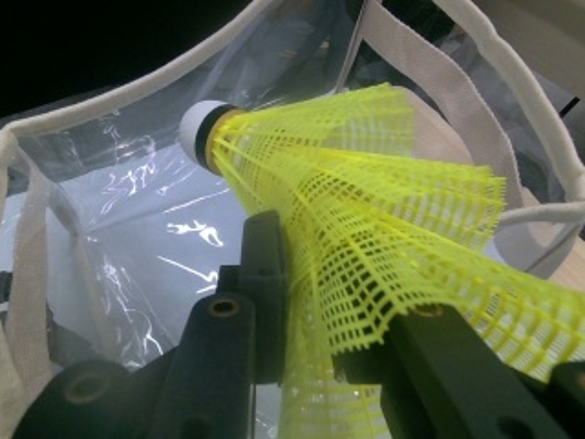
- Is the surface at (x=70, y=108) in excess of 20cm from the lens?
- no
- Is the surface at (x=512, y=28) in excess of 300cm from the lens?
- no
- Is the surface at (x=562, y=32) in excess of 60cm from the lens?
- yes
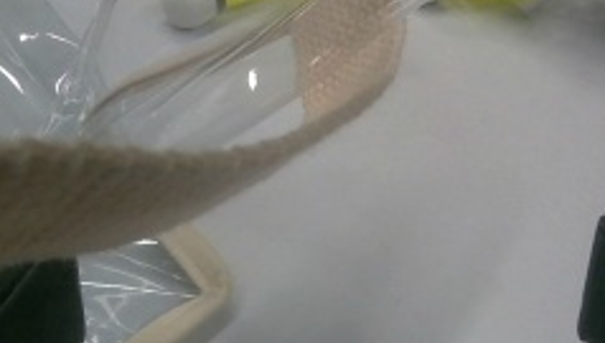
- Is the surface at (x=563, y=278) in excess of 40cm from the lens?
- no
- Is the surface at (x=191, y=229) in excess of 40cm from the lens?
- no
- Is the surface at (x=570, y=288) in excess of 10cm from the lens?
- yes
